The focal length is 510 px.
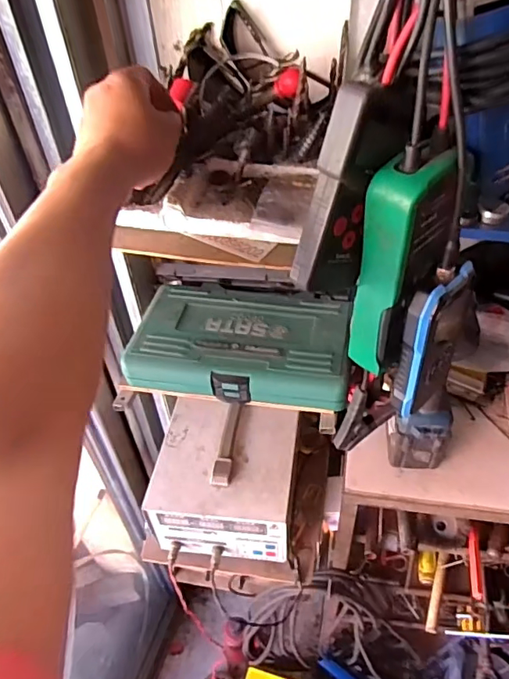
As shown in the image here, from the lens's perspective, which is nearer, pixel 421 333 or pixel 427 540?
pixel 421 333

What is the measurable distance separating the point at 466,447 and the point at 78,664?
1.023 metres

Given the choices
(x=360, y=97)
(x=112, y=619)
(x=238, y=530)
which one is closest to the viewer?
(x=360, y=97)

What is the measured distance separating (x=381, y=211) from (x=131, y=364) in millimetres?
396

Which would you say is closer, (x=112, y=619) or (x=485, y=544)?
(x=485, y=544)

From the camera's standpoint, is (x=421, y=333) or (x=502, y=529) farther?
(x=502, y=529)

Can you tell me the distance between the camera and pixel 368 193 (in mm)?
361

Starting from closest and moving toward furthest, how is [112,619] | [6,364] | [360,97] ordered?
[6,364] < [360,97] < [112,619]

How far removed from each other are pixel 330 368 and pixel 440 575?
60.6 centimetres

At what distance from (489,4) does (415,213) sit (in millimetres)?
130

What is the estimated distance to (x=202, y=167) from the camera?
0.544 metres

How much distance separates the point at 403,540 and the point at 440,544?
2.83 inches

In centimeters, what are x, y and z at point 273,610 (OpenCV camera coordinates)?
(3.9, 54.8, 98.1)

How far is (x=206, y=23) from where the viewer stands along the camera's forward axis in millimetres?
613

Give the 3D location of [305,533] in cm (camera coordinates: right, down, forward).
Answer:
(8.4, 32.1, 80.7)

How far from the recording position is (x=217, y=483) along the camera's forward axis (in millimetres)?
721

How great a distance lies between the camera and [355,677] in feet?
3.835

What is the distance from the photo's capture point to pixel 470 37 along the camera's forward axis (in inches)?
13.18

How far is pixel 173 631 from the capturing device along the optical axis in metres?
1.410

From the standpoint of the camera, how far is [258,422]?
78.4 centimetres

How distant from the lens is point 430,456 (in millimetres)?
690

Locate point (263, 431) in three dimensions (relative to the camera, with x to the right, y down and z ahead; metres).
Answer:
(0.015, 0.144, 0.774)

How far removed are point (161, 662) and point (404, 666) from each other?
675mm
